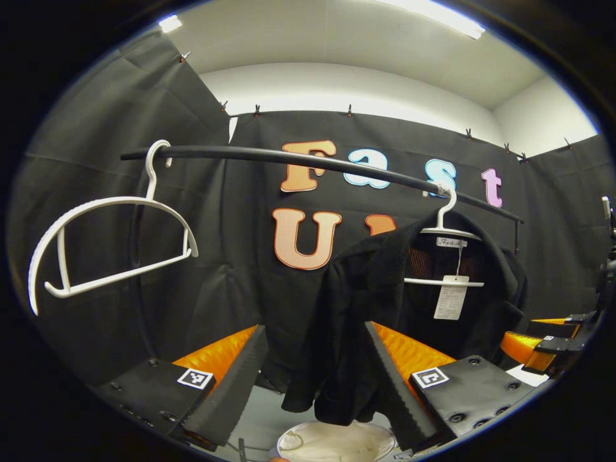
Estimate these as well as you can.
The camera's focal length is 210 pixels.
<question>What's the z-distance of the paper tag at pixel (449,301) from the camera in inches? Just the number.</question>
<answer>10.9</answer>
<question>Verify: point (416,321) has smaller depth from the camera than the black rail at pixel (290,159). Reply YES or NO.</question>
<answer>NO</answer>
<question>Depth check: which is nearer the camera, the black garment at pixel (354,321) or point (238,376)?</question>
<answer>point (238,376)</answer>
<question>Find the distance between point (256,321) and the camera. (in inches) Just the number.</question>
<answer>42.6</answer>
<question>Is point (463,292) nearer the camera than point (392,147) is? Reply YES or NO.</question>
<answer>YES</answer>
<question>Which of point (364,260) or point (337,202) is the shorter distance from the camera?</question>
<answer>point (364,260)</answer>
